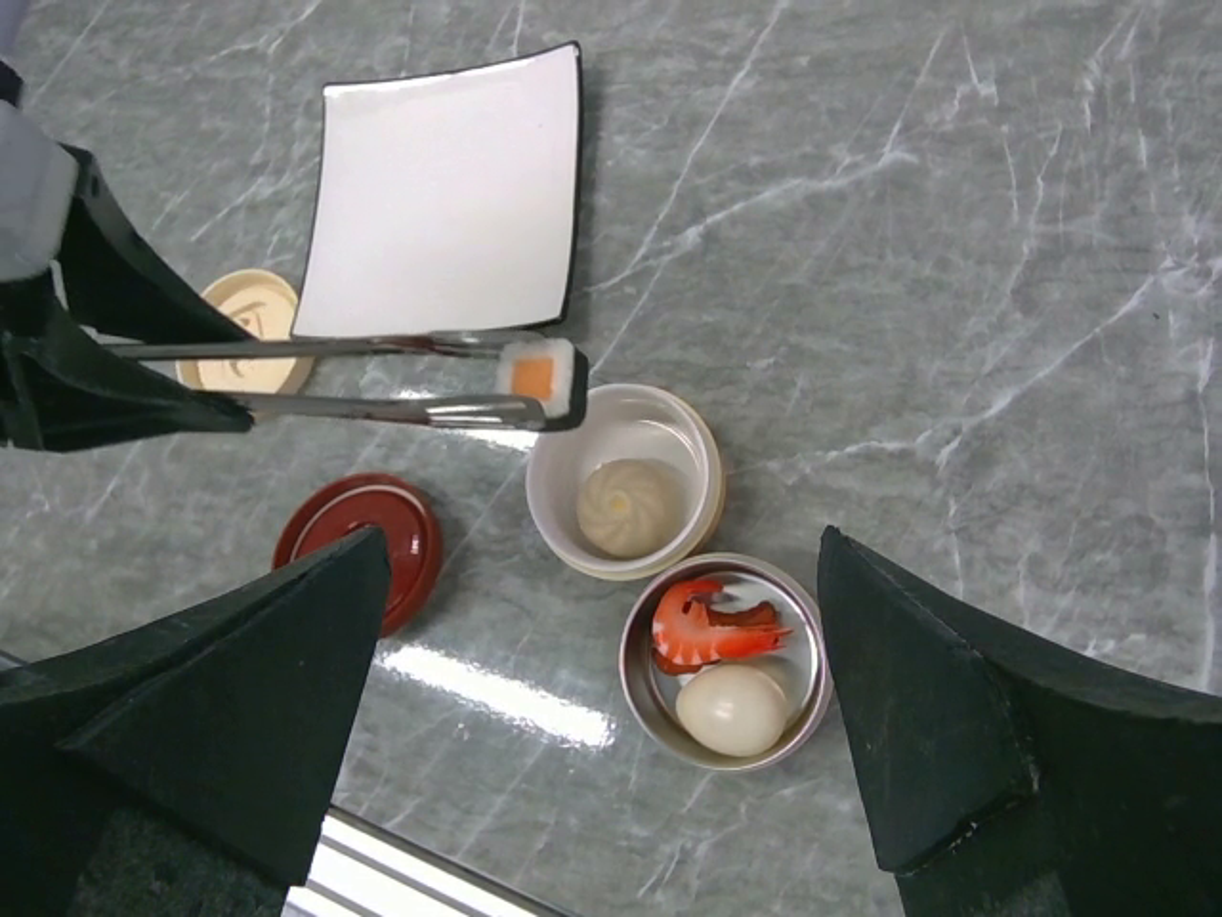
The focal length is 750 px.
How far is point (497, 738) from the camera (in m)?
0.479
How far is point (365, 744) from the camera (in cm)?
50.2
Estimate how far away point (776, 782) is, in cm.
43.1
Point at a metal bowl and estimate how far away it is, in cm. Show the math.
Position in the image: (753, 581)
Edge pixels: (703, 557), (743, 771)
Apparent size = sqrt((743 - 703)**2 + (771 - 557)**2) = 218 px
Physical size ~ 11.5 cm
Distance from the camera = focal length * physical size / apparent size = 750 * 11.5 / 218 = 39.6 cm
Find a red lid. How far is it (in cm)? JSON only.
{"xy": [358, 501], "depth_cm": 52.0}
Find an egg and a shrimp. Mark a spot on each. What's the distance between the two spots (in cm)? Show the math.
Egg: at (732, 707), depth ~ 40.1 cm
Shrimp: at (694, 635), depth ~ 41.3 cm
Difference in the image plane ~ 4.1 cm
Depth difference = 41.3 - 40.1 = 1.2 cm
Straight-line distance = sqrt(difference in the image plane**2 + depth difference**2) = sqrt(4.1**2 + 1.2**2) = 4.3 cm
